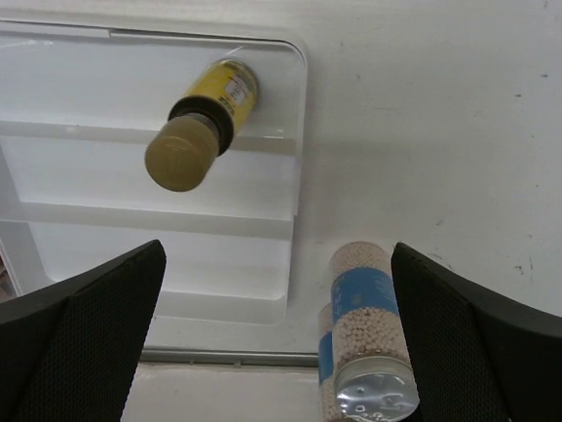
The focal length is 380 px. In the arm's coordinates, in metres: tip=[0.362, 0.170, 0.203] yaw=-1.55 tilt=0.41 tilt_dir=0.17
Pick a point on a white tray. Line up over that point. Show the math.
White tray: pixel (77, 99)
Where the gripper would land: (300, 130)
Offset right in the image ≈ -0.184 m
Offset up in the image ≈ 0.019 m
Image right, in the arm's axes = (cos(yaw), sin(yaw)) = (cos(-1.55), sin(-1.55)) = (0.021, -1.000)
Image up, in the arm's axes = (-sin(yaw), cos(yaw)) = (1.000, 0.021)
Move = offset right × image right + offset up × image up = -0.184 × (0.021, -1.000) + 0.019 × (1.000, 0.021) = (0.015, 0.184) m
Target = tip + move = (0.362, 0.170) + (0.015, 0.184) = (0.377, 0.354) m
Length of the move = √(0.015² + 0.184²) = 0.185 m
Lined up before moving (within 0.02 m)? 0.185 ≥ 0.02, so no
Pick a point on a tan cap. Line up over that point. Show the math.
Tan cap: pixel (179, 158)
Where the gripper would land: (300, 130)
Offset right in the image ≈ -0.046 m
Offset up in the image ≈ 0.025 m (measured in the arm's xy plane; from this camera angle, the point appears below the landing spot)
Image right, in the arm's axes = (cos(yaw), sin(yaw)) = (cos(-1.55), sin(-1.55)) = (0.021, -1.000)
Image up, in the arm's axes = (-sin(yaw), cos(yaw)) = (1.000, 0.021)
Move = offset right × image right + offset up × image up = -0.046 × (0.021, -1.000) + 0.025 × (1.000, 0.021) = (0.024, 0.047) m
Target = tip + move = (0.362, 0.170) + (0.024, 0.047) = (0.386, 0.217) m
Length of the move = √(0.024² + 0.047²) = 0.053 m
Lined up before moving (within 0.02 m)? 0.053 ≥ 0.02, so no
